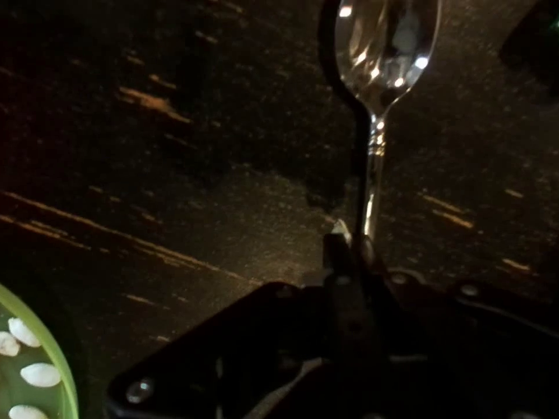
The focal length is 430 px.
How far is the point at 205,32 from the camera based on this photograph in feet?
0.611

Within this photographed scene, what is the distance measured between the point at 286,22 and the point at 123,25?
71mm

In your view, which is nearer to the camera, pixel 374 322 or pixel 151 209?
pixel 374 322

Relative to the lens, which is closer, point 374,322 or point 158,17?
point 374,322

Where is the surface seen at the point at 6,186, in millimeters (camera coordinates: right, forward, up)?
(-128, 198, 11)

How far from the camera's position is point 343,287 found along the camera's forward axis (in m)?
0.123

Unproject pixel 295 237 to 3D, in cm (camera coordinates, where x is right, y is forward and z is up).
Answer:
(0.8, 21.2, -1.4)

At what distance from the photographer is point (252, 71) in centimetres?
19.1

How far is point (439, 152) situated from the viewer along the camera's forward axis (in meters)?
0.206

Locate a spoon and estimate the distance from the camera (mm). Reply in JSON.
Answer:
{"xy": [388, 46], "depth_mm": 181}

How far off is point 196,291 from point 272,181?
6.9 centimetres

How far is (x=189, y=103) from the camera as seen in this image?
0.193m

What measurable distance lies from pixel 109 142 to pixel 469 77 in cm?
16.8

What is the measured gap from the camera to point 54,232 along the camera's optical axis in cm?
20.4

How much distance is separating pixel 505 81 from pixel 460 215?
2.58 inches

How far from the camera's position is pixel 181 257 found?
211 millimetres

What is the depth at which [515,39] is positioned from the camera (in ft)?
0.639

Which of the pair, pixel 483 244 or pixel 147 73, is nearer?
pixel 147 73
